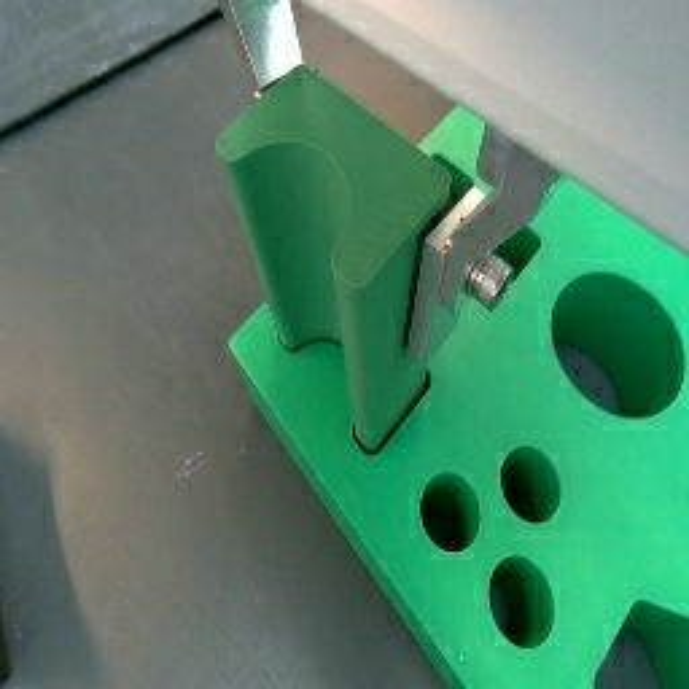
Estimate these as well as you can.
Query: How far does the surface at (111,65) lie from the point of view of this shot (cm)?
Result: 33.5 cm
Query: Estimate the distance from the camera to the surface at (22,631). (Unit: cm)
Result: 19.6 cm
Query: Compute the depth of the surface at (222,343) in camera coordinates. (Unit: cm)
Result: 24.5 cm
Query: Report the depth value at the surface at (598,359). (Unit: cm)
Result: 21.8 cm
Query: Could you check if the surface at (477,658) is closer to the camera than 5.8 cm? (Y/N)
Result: N
